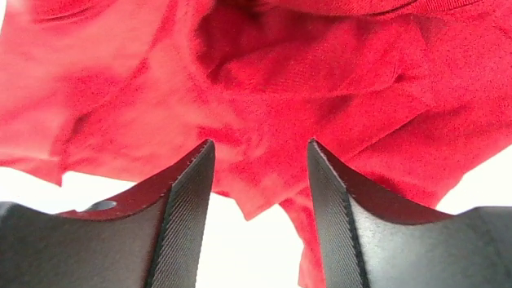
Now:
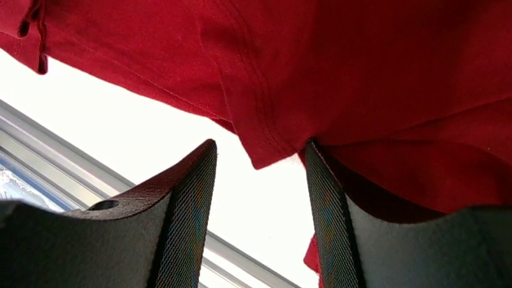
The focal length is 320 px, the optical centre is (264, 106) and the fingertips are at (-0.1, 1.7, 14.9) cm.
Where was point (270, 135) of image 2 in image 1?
[257, 188]
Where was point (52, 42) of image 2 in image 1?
[73, 160]
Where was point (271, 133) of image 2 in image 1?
[258, 187]
